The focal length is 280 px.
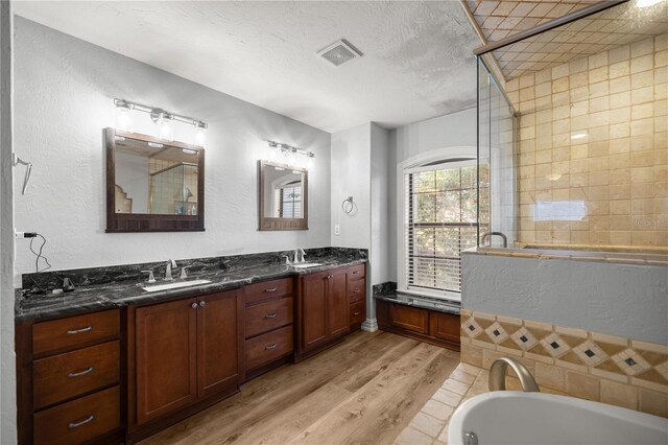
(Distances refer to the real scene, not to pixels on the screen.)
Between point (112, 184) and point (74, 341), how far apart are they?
44.0 inches

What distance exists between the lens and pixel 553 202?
214 centimetres

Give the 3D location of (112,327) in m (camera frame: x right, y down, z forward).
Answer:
(-1.29, 0.61, 1.64)

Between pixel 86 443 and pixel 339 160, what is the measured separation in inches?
137

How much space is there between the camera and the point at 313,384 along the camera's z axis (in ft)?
7.81

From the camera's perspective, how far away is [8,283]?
3.01 feet

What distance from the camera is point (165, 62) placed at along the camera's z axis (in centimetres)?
227

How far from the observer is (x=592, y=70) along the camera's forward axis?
1978 mm

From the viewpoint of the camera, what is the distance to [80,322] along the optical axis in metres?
1.54

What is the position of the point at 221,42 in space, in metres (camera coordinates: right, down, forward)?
(-0.81, -1.29, 2.03)

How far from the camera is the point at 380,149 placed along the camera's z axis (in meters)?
3.79

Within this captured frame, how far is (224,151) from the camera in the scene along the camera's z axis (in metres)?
2.81

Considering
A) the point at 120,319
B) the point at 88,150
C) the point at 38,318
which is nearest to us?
the point at 38,318

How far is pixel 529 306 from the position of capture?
1189 millimetres

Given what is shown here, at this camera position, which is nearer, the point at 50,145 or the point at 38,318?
the point at 38,318

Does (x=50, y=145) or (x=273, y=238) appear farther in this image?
(x=273, y=238)

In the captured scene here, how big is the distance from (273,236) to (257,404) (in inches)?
65.7

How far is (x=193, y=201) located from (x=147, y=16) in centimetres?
136

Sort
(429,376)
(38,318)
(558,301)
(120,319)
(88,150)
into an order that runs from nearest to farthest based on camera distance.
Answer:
(558,301), (38,318), (120,319), (88,150), (429,376)

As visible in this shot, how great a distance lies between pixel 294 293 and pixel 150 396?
131cm

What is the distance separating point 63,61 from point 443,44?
2670mm

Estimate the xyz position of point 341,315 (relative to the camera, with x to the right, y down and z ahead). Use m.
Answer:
(0.09, 1.06, 3.21)
